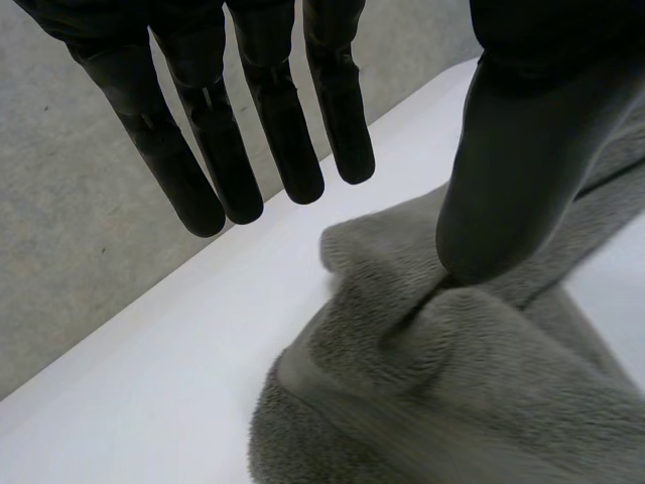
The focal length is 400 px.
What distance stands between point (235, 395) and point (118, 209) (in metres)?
0.465

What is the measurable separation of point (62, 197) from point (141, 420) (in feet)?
1.386

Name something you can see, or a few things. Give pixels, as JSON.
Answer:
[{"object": "towel", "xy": [454, 374]}]

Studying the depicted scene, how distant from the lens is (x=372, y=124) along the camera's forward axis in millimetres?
856

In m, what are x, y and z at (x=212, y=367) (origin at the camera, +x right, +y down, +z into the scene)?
(-0.104, 0.114, 0.367)

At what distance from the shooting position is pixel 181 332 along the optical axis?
469 millimetres

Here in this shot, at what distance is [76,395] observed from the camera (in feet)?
1.558

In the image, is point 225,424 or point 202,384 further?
point 202,384

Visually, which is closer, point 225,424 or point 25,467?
point 225,424

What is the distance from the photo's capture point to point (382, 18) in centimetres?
84.7

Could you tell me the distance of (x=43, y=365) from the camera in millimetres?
626

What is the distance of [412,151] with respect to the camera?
62.8 centimetres

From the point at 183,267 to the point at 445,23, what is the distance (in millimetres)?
816

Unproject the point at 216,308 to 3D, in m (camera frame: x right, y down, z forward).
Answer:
(-0.129, 0.076, 0.477)

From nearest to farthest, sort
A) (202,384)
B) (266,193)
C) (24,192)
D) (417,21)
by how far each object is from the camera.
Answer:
(202,384)
(24,192)
(266,193)
(417,21)

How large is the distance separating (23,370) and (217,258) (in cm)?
34.8

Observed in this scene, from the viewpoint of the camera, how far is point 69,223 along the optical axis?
618 mm

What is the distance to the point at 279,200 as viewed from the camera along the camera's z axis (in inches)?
28.69
